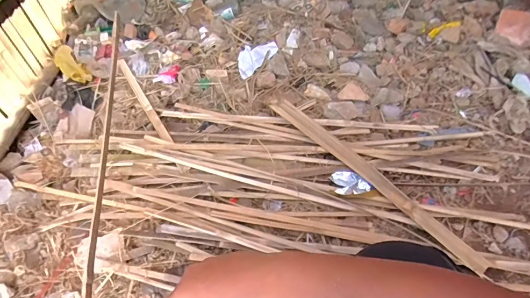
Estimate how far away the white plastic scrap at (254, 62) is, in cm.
119.9
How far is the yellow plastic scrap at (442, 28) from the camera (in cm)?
130.8
